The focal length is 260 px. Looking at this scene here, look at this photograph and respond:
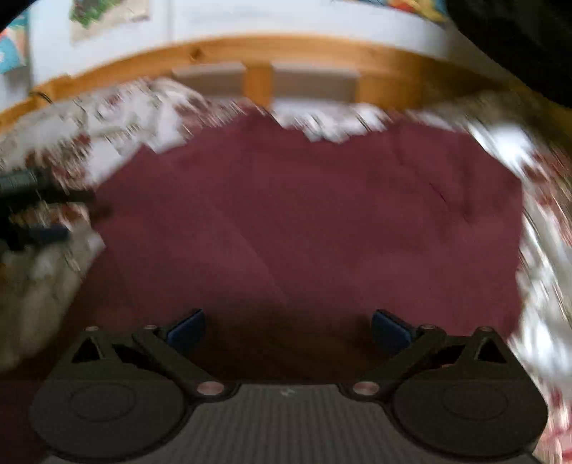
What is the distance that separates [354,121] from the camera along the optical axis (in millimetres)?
357

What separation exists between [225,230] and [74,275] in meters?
0.17

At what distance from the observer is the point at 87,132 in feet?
0.97

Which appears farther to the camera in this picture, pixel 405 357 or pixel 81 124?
pixel 81 124

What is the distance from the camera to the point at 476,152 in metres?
0.23

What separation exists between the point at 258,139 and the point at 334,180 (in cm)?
12.4

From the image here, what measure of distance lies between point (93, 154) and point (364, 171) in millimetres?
375

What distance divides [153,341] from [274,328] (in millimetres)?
100

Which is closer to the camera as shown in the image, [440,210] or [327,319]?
[327,319]

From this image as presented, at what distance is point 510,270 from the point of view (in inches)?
6.22

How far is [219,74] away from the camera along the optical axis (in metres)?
0.37

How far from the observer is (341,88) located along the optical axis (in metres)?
0.39

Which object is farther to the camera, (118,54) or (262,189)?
(118,54)

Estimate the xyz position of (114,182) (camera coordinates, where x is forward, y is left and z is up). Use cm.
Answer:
(27.3, 22.1, 8.1)

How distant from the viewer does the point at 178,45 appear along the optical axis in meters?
0.33

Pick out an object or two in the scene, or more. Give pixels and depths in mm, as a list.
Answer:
- rail [286,53]: 338 mm
- white wall [286,18]: 343 mm

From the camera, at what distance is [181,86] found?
0.38m

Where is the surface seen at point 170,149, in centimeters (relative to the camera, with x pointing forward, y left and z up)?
(31.7, 16.2, 13.2)
